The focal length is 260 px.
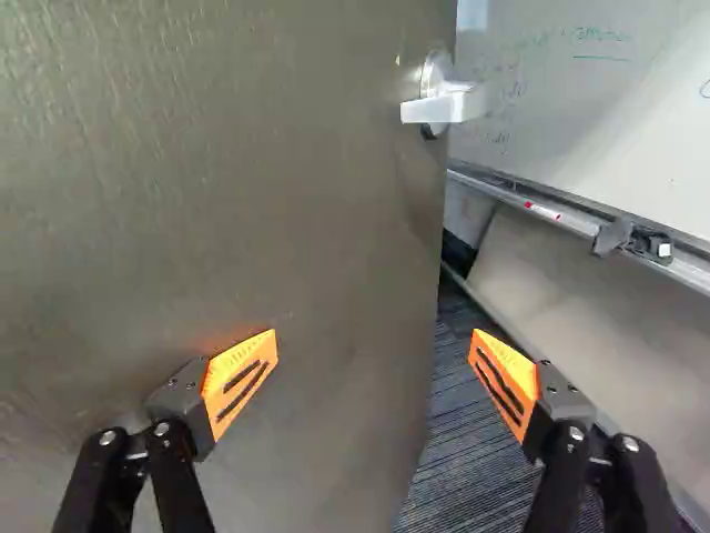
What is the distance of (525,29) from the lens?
73.6cm

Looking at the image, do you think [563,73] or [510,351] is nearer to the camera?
[510,351]

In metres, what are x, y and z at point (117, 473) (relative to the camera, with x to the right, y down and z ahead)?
(-0.091, 0.071, 0.094)

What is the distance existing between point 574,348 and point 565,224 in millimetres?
494

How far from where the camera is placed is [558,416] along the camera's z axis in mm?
110

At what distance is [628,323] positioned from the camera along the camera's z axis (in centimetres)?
74.6

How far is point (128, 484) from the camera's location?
101 mm

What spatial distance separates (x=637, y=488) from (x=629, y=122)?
81.0cm

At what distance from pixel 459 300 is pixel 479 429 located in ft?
2.257

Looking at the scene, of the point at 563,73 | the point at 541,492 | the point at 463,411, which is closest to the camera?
the point at 541,492

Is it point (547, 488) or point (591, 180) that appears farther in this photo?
point (591, 180)

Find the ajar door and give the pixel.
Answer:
(255, 188)

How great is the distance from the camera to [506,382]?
0.137 m

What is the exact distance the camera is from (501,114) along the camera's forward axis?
89.8 centimetres

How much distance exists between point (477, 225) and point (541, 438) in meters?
1.662

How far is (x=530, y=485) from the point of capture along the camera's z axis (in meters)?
0.785

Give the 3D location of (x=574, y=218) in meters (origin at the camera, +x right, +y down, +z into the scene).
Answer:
(0.560, -0.161, 0.704)

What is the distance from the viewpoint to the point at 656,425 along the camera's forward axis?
716 millimetres
